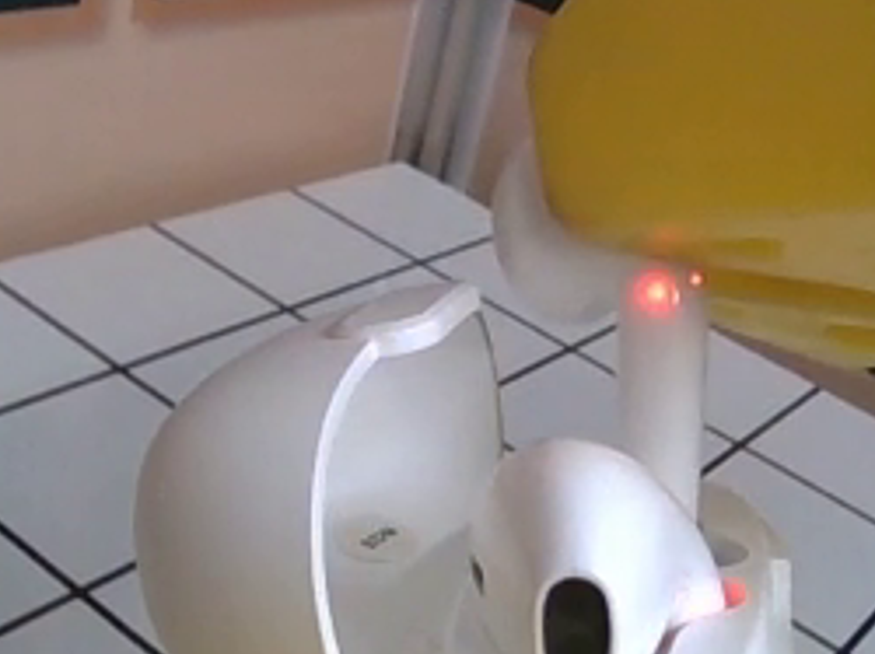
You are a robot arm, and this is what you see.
Question: Of the seated white earbud seen at (589, 561) or the lid seen at (320, 473), which one would someone be wrong to call the one on the right in this photo?
Answer: the lid

Question: If something is placed just left of the lid seen at (320, 473) in the picture, is it on the side of the lid seen at (320, 473) that faces the seated white earbud seen at (589, 561)?
Answer: no

